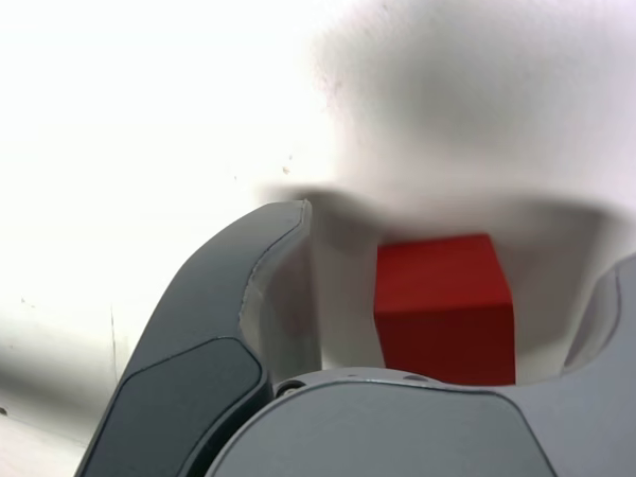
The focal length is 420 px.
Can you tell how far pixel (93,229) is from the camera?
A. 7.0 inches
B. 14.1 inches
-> A
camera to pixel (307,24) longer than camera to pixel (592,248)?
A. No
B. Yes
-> A
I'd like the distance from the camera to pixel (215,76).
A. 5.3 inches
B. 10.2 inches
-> A
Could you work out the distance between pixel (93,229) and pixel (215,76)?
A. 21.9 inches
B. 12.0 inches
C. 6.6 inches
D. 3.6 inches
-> D
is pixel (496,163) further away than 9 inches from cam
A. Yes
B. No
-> B
